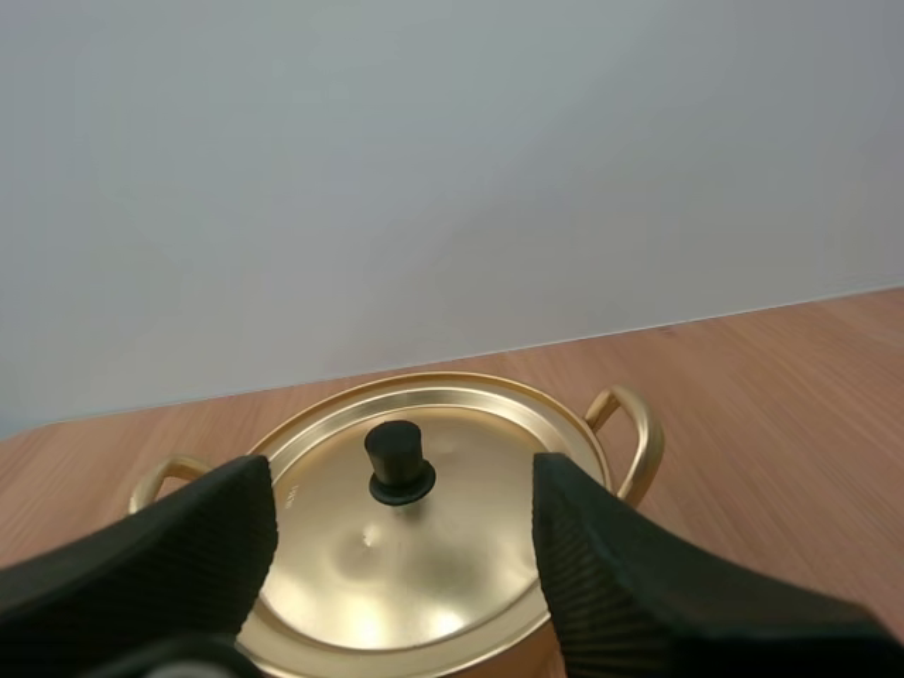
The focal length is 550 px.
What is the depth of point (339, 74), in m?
0.34
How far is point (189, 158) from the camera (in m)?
0.36
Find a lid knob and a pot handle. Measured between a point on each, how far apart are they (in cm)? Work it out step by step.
Lid knob: at (403, 476), depth ≈ 21.3 cm
Pot handle: at (180, 466), depth ≈ 23.4 cm
Gap across the image ≈ 9.8 cm
Depth gap = 23.4 - 21.3 = 2.1 cm
Total distance = √(gap across the image² + depth gap²) = √(9.8² + 2.1²) = 10.0 cm
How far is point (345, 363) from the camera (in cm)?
44.5
